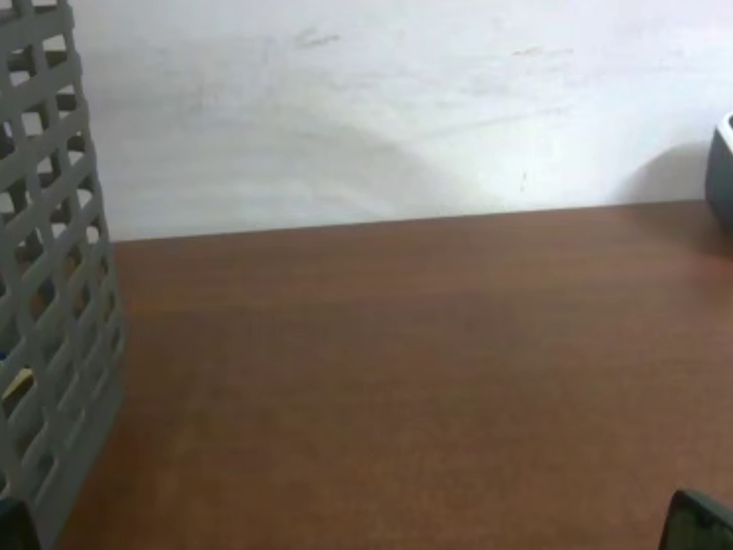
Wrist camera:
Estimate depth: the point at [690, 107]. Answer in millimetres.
585 millimetres or so.

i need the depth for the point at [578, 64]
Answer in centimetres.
Estimated at 56.9 centimetres.

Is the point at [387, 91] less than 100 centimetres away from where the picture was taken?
yes

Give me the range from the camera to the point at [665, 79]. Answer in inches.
Maybe 22.6 inches.

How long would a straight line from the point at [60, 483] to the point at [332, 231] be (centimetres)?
The distance is about 36.4 centimetres.

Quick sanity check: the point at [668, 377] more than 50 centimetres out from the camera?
no

